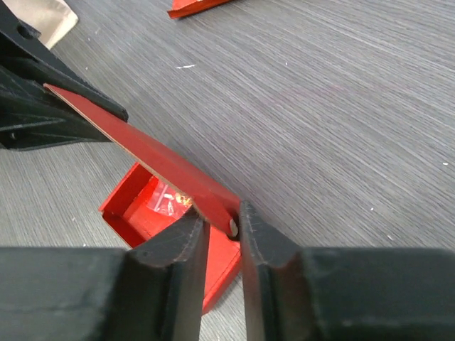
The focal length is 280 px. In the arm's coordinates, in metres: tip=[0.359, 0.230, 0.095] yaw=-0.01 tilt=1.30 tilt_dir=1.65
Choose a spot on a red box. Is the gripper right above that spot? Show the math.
Red box: at (143, 206)
Going straight down, the gripper lands at: (223, 203)
Gap right in the picture ~ -0.106 m
Gap up in the picture ~ 0.030 m
Picture right, in the arm's axes = (cos(yaw), sin(yaw)) = (cos(-0.01), sin(-0.01)) = (1.000, -0.010)
Picture up, in the arm's axes = (-sin(yaw), cos(yaw)) = (0.010, 1.000)
Move = gap right * picture right + gap up * picture up = -0.106 * (1.000, -0.010) + 0.030 * (0.010, 1.000) = (-0.106, 0.031) m
Goal = tip + move = (0.359, 0.230) + (-0.106, 0.031) = (0.253, 0.261) m
Length of the move = sqrt((-0.106)**2 + 0.031**2) = 0.110 m
Lined up (within 0.02 m)? 0.110 >= 0.02, so no
